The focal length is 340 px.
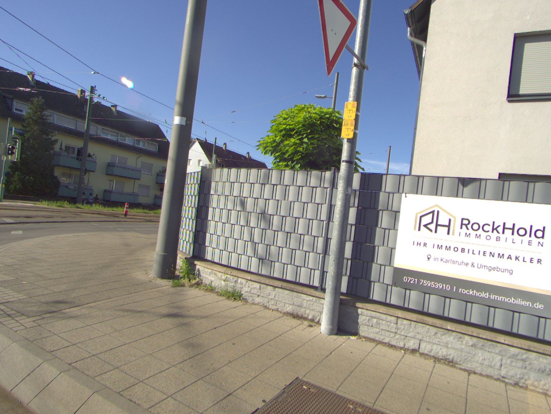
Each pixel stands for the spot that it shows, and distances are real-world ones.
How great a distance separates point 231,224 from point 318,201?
148 cm

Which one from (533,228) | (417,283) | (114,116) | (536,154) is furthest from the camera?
(114,116)

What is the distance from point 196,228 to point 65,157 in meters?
34.4

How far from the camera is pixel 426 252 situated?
11.8 ft

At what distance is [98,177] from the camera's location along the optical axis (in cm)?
3859

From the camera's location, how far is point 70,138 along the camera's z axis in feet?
117

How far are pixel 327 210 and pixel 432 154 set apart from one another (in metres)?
4.89

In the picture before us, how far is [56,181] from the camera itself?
30.1m

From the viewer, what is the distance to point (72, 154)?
36286 millimetres

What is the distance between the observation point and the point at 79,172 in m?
36.6

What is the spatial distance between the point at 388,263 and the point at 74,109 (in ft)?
144

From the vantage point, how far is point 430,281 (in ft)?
11.6

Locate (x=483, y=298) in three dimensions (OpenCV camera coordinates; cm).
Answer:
(205, 87, 325)

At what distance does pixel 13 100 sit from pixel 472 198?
38416 mm

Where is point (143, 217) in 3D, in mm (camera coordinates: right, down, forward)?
(-9018, 677, 23703)

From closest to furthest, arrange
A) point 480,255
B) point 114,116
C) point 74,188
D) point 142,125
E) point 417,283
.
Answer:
point 480,255 < point 417,283 < point 74,188 < point 114,116 < point 142,125

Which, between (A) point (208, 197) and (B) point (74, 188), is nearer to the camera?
(A) point (208, 197)

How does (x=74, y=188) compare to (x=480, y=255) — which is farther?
(x=74, y=188)

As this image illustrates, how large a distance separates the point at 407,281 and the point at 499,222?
3.48 feet

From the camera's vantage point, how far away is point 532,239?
3.13 m

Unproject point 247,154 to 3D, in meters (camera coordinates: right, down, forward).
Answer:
(-5.68, -10.58, 71.31)

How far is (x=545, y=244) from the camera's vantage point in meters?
3.05
